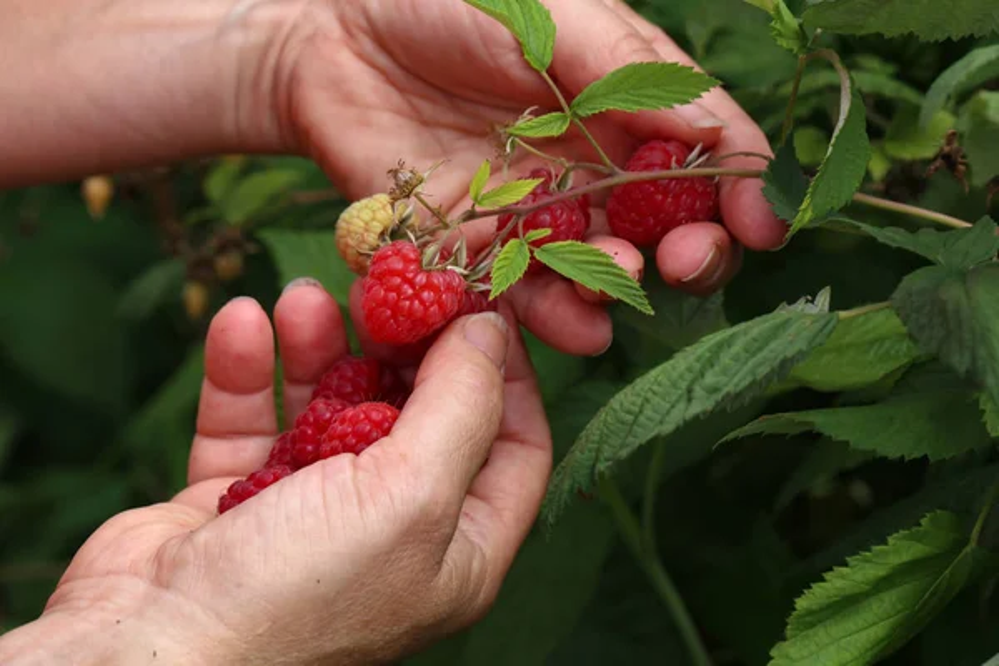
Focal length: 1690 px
Determine the distance from the unripe yellow raspberry located at (363, 230) to pixel (245, 387). Give it in cm. 5 centimeters or so.
please estimate depth for the unripe yellow raspberry located at (363, 230)
Give it in cm. Somewhere near 34 centimeters.
Depth reading at pixel (696, 187)? Give it in cm. 34 centimeters from the camera.
I want to know how far pixel (566, 422) is from the camera. Give it in cm. It's about 36 centimeters away.
What distance is the serrated green leaf located at (688, 393) from the camera at? Give it in cm. The serrated green leaf located at (688, 393) sits about 29 centimeters away.
